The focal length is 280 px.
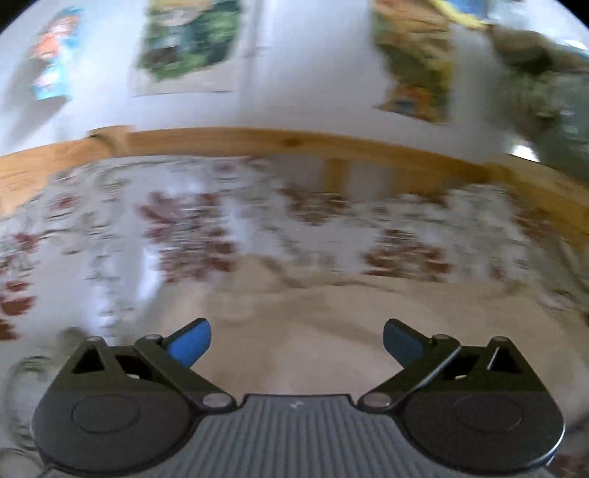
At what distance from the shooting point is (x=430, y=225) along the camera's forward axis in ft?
1.612

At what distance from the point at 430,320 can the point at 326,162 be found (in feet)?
1.325

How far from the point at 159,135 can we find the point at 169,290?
402 millimetres

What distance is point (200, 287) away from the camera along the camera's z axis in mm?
294

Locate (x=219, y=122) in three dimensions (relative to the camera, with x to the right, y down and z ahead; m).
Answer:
(-0.174, -0.302, 0.553)

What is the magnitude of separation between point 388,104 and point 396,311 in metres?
0.535

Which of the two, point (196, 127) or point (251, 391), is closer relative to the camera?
point (251, 391)

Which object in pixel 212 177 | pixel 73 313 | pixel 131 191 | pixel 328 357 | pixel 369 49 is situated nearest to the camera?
pixel 73 313

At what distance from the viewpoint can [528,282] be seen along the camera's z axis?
0.353m

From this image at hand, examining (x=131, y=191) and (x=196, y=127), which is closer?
(x=131, y=191)

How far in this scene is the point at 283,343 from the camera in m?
0.251

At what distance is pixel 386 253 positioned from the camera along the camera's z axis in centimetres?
42.4

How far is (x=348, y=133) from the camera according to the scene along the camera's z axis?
601 millimetres

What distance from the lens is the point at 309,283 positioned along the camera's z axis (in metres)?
0.341

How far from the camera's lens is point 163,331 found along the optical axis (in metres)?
0.219

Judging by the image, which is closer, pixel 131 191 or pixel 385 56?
pixel 131 191

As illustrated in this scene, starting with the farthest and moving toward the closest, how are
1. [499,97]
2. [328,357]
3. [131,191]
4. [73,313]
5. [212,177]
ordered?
[499,97] → [212,177] → [131,191] → [328,357] → [73,313]

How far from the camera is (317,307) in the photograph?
0.308 meters

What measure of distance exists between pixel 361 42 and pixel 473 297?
60.8 centimetres

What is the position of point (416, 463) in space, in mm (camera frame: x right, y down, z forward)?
(23, 39, 37)

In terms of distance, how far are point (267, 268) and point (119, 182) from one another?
0.805ft

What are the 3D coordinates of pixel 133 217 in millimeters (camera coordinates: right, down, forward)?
(-200, -47, 290)

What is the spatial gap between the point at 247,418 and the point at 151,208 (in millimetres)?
329
